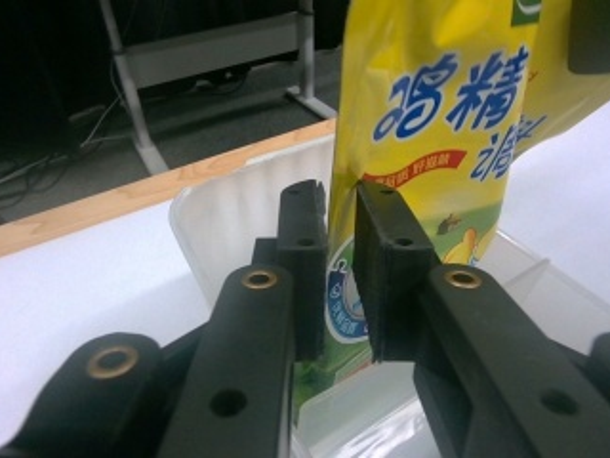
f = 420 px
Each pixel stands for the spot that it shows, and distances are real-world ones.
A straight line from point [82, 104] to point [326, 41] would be 1.32 metres long.
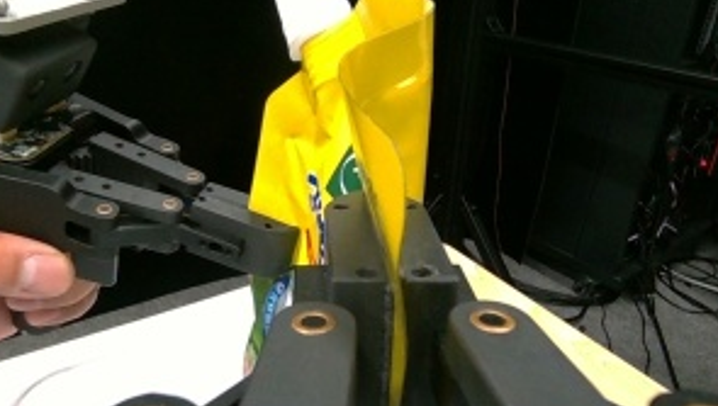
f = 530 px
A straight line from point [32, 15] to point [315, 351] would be 0.15 metres long.
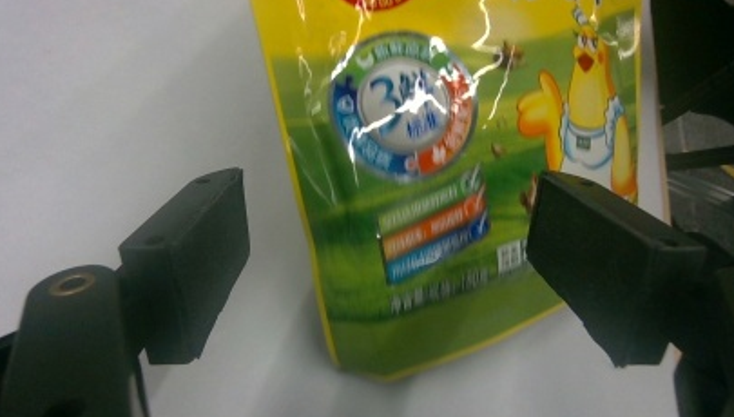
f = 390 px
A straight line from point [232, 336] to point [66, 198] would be 0.08 metres long.
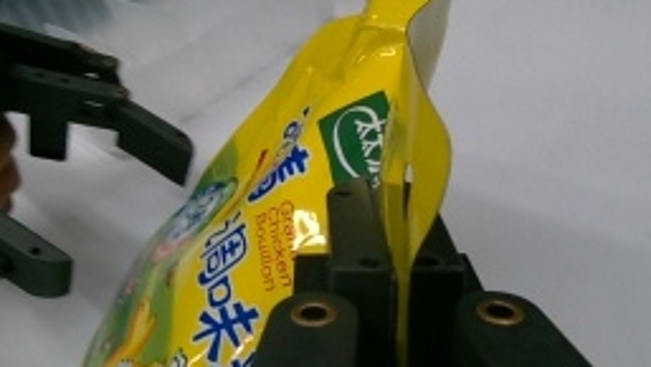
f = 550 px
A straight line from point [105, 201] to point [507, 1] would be 0.31 metres long.
